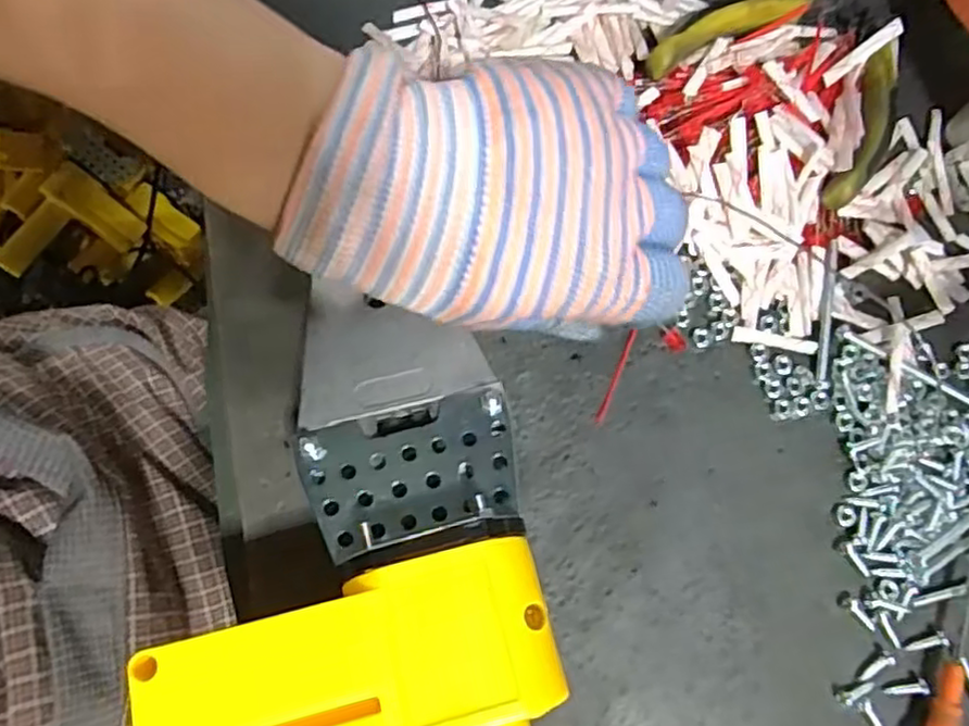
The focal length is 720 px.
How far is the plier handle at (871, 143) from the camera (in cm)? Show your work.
Opposite edges: (894, 41), (837, 211)
True span: about 6.9 cm
Span in the image = sqrt((894 - 837)^2 + (211 - 41)^2) = 179 px
Distance = focal length * true span / span in the image = 720 * 6.9 / 179 = 27.8 cm
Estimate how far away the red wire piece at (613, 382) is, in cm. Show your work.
Opposite edges: (635, 329), (597, 423)
True span: about 3.7 cm
Span in the image = sqrt((635 - 597)^2 + (423 - 329)^2) = 101 px
Distance = focal length * true span / span in the image = 720 * 3.7 / 101 = 26.4 cm
